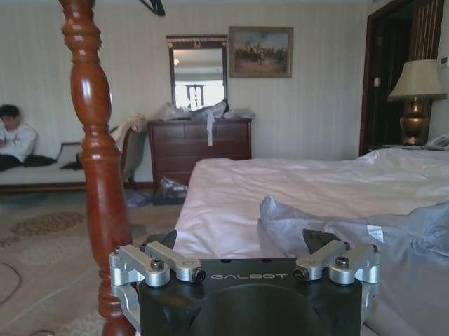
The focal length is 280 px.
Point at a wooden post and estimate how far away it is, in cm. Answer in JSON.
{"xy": [109, 231], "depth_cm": 64.5}
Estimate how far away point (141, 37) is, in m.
3.401
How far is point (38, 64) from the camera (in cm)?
339.6
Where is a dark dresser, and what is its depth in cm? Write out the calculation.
Position in the image: (178, 143)
Edge pixels: (152, 155), (251, 153)
Size in the image = √((251 - 152)² + (155 - 153)²) = 99 px
Physical size ≈ 114.8 cm
Depth = focal length × physical size / size in the image = 280 × 114.8 / 99 = 324.7 cm
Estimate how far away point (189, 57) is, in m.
3.428
